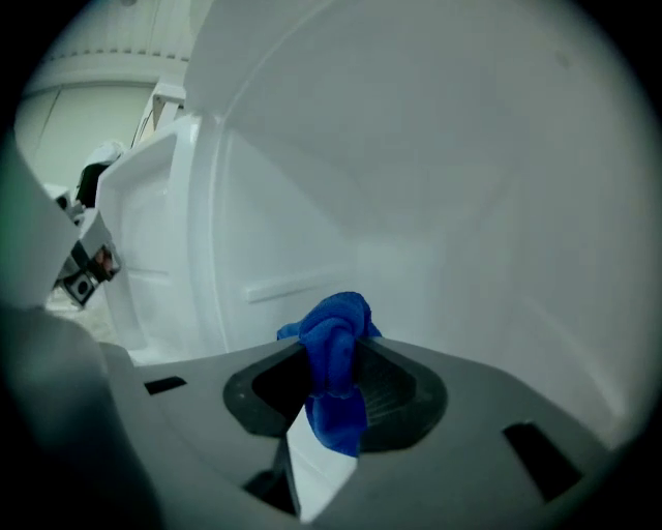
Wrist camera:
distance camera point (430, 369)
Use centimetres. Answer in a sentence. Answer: Judging by eye, point (430, 369) is 5.8 centimetres from the camera.
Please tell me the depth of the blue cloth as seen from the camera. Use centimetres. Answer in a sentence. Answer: Judging by eye, the blue cloth is 9.2 centimetres from the camera.
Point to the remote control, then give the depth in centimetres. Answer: This image doesn't seem to have a remote control in it.
